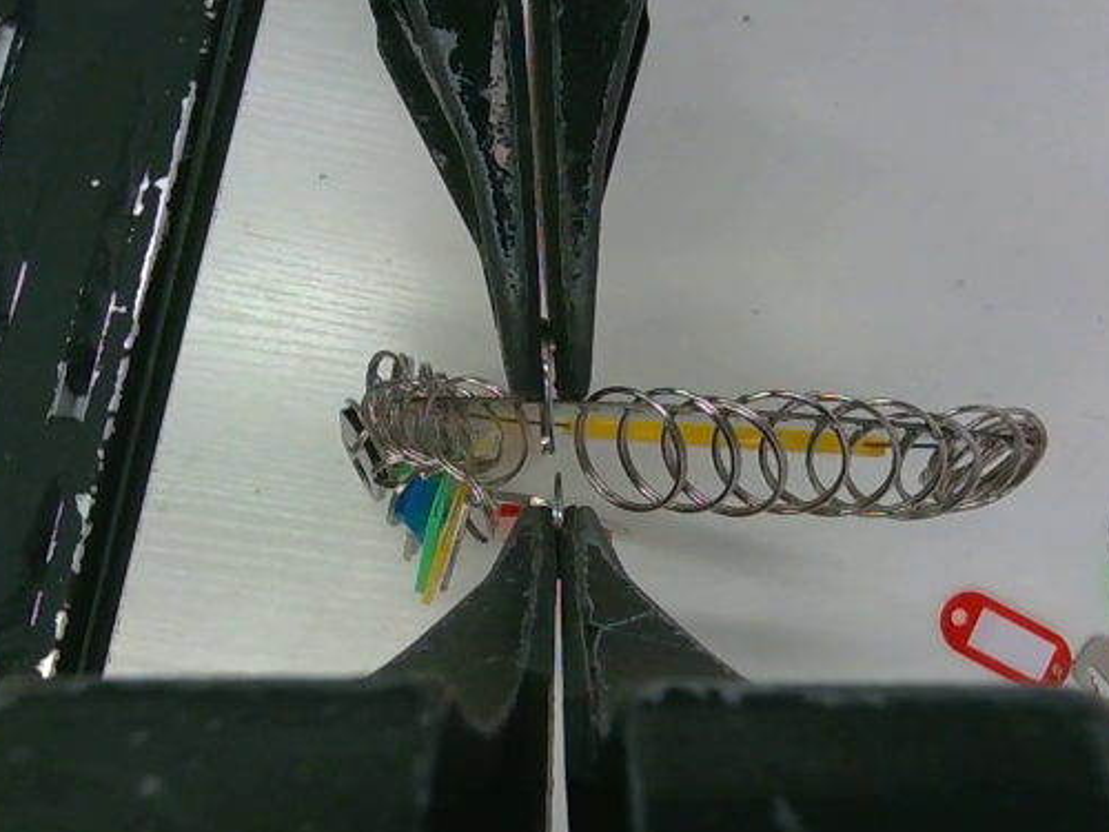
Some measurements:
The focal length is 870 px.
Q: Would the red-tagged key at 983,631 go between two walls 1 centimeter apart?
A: no
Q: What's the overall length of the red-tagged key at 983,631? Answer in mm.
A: 49 millimeters, roughly.
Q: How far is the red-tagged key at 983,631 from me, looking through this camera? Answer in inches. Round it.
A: About 12 inches.
